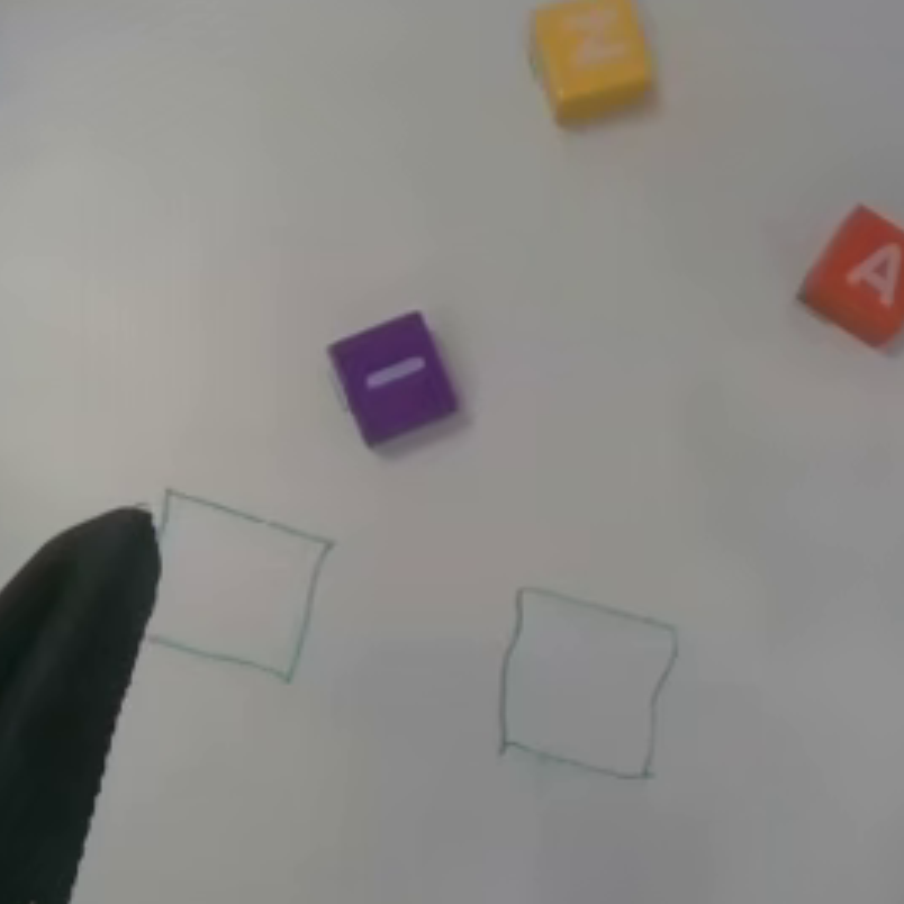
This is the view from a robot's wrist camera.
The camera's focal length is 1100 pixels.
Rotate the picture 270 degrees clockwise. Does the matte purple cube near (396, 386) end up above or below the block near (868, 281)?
below
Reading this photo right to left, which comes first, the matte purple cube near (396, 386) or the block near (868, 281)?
the block
